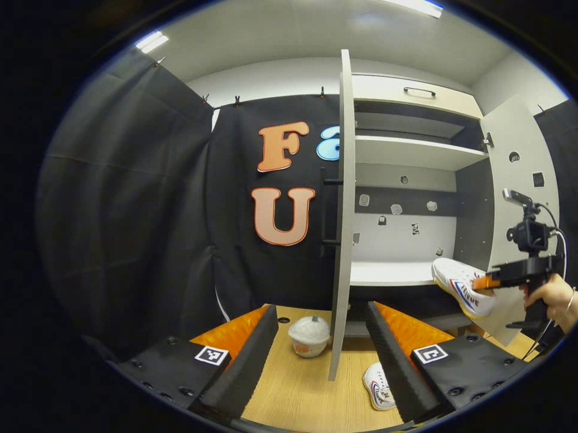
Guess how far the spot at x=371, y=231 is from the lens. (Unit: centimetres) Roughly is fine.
About 70 centimeters
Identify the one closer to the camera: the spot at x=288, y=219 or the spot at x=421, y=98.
The spot at x=421, y=98
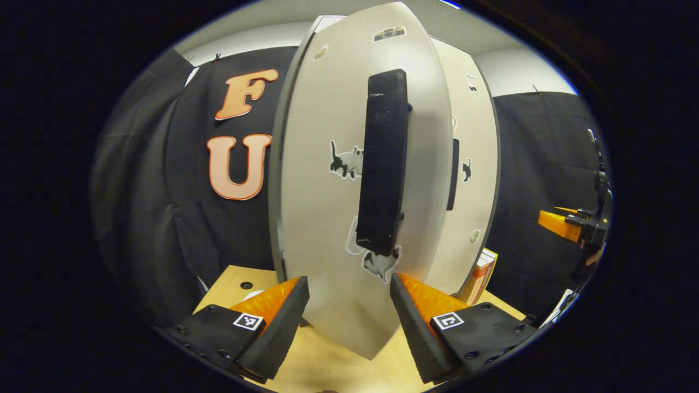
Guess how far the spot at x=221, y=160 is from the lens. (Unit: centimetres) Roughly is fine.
About 61 centimeters
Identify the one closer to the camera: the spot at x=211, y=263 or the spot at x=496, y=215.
The spot at x=211, y=263
